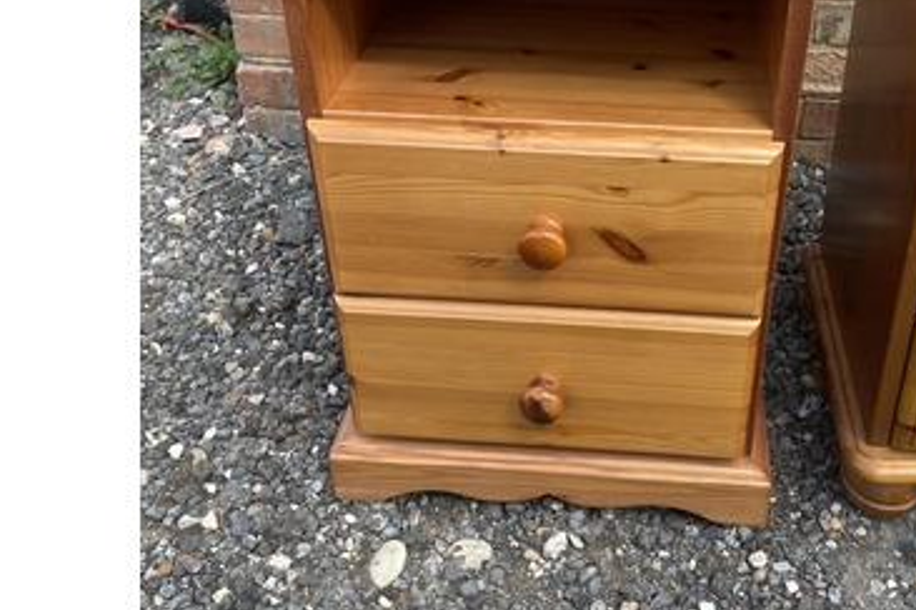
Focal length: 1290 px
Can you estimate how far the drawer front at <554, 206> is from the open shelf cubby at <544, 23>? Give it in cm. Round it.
24 cm
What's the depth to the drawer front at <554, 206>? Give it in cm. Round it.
109 cm
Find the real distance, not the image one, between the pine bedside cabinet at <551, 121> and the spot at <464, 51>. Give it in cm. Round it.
16 cm
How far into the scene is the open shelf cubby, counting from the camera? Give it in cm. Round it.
125 cm
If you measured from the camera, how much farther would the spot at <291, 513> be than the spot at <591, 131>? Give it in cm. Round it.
19 cm
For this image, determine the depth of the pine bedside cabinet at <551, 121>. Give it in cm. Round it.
108 cm
